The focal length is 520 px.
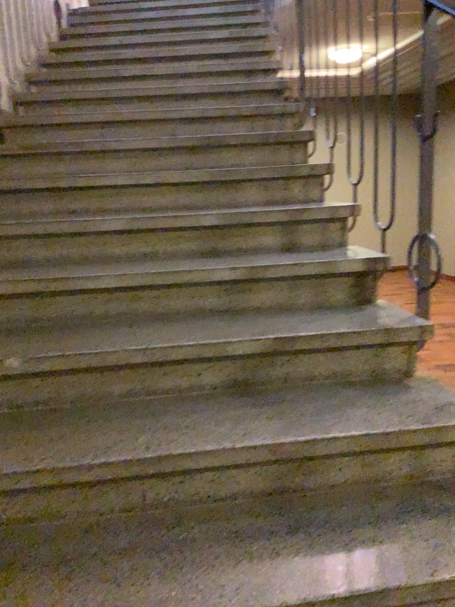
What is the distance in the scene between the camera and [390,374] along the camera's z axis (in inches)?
61.9

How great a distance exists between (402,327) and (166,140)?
1.55 m

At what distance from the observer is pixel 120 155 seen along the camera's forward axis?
2467mm

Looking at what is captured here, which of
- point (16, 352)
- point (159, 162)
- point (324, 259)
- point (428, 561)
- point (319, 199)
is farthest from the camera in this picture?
point (159, 162)

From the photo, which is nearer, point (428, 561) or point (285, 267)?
point (428, 561)

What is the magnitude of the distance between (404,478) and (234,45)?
10.6 ft

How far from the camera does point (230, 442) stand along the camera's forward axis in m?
1.24

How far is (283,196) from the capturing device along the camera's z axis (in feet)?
7.56

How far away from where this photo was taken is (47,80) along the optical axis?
10.6ft

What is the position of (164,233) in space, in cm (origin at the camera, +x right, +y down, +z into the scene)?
(-25, -28, 208)

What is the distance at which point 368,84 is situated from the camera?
6.45 ft

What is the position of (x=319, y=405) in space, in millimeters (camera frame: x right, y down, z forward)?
(252, 278, 1416)

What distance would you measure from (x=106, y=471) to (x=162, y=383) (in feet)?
1.16

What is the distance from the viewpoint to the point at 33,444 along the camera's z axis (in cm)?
126

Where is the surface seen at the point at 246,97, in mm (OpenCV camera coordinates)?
(110, -1172, 2918)

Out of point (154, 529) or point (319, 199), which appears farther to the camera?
point (319, 199)

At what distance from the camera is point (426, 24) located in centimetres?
148

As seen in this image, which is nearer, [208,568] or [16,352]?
[208,568]

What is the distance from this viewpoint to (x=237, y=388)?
1.53 metres

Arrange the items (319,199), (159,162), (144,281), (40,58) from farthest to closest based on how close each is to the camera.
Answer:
(40,58), (159,162), (319,199), (144,281)

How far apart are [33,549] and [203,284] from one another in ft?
3.11

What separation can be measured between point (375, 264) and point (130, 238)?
0.93m

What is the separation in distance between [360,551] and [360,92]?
66.7 inches
